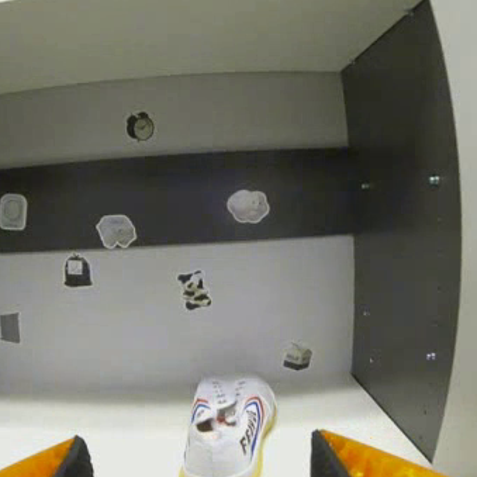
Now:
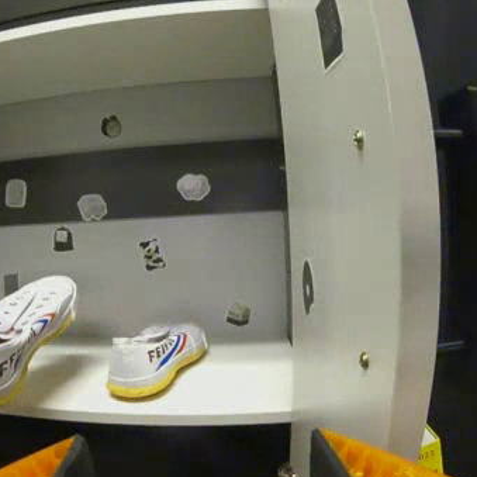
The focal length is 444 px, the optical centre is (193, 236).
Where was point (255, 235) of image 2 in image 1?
[319, 264]
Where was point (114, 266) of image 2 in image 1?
[145, 305]
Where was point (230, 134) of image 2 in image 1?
[296, 141]
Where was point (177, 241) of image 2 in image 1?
[226, 273]
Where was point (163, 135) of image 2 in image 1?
[209, 140]
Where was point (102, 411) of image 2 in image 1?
out of view
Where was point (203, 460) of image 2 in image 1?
out of view
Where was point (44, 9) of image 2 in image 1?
out of view
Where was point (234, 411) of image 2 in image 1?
out of view
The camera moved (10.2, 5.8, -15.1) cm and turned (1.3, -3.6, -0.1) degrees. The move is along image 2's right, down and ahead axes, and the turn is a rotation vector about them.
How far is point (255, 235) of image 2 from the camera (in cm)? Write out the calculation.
In image 1: (319, 264)
Lens distortion: too large to triangulate
Depth ≈ 69.9 cm
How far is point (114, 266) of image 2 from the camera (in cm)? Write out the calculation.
In image 1: (145, 305)
Lens distortion: too large to triangulate
Depth ≈ 71.8 cm
